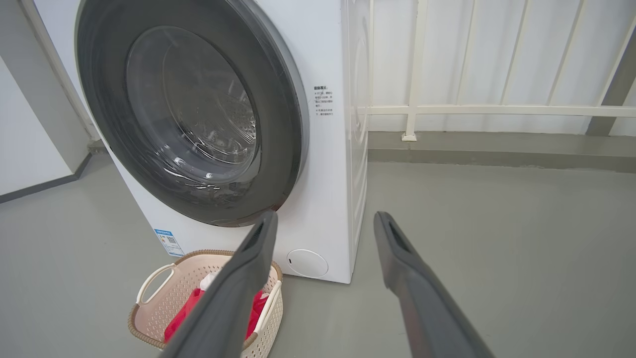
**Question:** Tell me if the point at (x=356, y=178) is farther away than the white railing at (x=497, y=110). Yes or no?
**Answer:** no

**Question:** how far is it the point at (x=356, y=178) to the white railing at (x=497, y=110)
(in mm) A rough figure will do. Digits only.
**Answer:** 997

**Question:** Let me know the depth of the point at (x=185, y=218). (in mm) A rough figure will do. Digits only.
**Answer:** 656

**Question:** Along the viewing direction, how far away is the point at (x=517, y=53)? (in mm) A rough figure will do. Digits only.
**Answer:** 961

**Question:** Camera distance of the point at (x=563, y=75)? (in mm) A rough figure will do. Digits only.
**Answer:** 988

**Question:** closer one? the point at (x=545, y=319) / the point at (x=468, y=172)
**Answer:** point at (x=545, y=319)

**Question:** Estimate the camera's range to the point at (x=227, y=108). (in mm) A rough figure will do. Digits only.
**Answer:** 498

